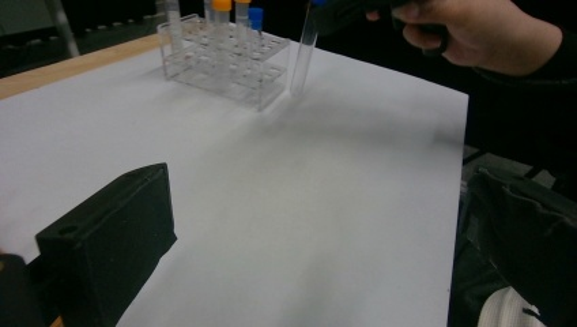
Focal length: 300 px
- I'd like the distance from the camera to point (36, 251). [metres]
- 0.210m or so.
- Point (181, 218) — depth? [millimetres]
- Depth: 248mm.
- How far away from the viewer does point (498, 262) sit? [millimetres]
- Around 75mm.
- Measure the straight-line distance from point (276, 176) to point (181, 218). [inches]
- Estimated: 3.9in.
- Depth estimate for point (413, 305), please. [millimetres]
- Looks like 211mm.
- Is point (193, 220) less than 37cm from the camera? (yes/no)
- Yes.
